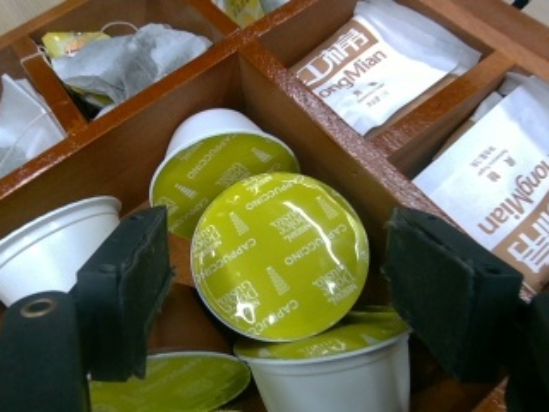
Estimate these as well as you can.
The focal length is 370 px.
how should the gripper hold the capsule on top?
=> gently by the rim, without piercing the foil
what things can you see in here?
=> coffee capsules, paper packets, tea bags, wooden box, gripper fingers
Depth of the spot at pixel (57,42) from the viewer? A rough figure will do. Spell it out.
=> fourteen centimetres
how far the spot at pixel (229,23) from the cappuccino capsule near (278,254)
A rough figure will do. Spell it out.
=> nine centimetres
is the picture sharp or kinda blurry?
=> it's a bit soft and grainy, but the bigger printing is still readable.
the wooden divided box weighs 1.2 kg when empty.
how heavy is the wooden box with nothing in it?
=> it weighs 1.2 kg when empty.
Range to the cappuccino capsule near (278,254)? A rough figure will do. Spell it out.
=> eleven centimetres
